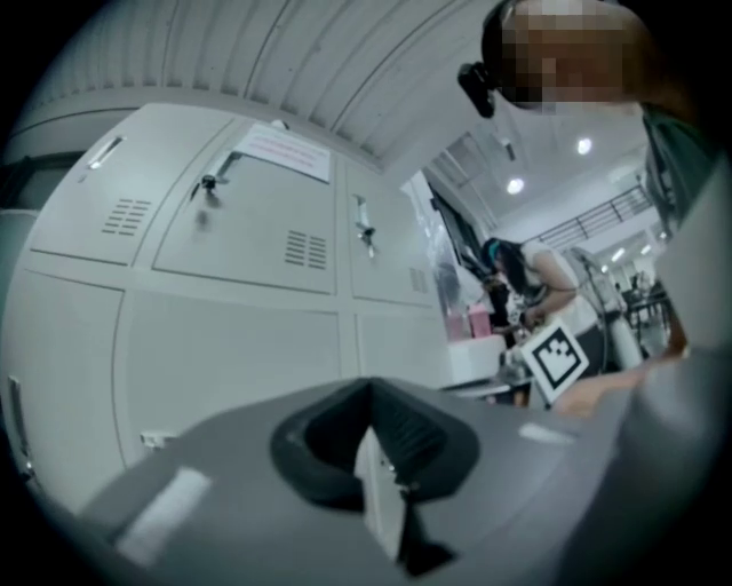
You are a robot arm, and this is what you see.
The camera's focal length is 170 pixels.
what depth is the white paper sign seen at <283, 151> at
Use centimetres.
29.4

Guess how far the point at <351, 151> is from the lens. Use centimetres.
113.3

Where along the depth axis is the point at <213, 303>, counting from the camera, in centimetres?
16.0

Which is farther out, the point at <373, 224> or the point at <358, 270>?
point at <373, 224>

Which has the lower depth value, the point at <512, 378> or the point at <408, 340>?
point at <512, 378>

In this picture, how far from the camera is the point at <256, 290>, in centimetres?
19.8

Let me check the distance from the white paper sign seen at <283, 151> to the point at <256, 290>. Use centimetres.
32.6

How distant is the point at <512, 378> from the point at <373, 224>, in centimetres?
39.5

